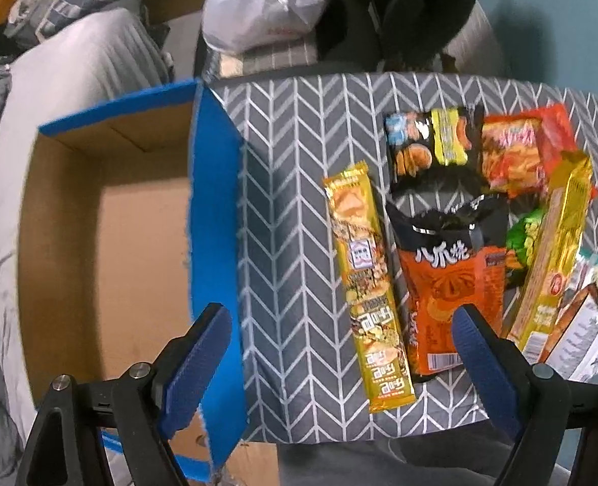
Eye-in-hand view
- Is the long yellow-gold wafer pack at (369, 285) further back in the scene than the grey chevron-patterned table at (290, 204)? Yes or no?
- No
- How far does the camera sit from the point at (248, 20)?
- 436 millimetres
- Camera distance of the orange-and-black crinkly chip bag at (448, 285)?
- 196 millimetres
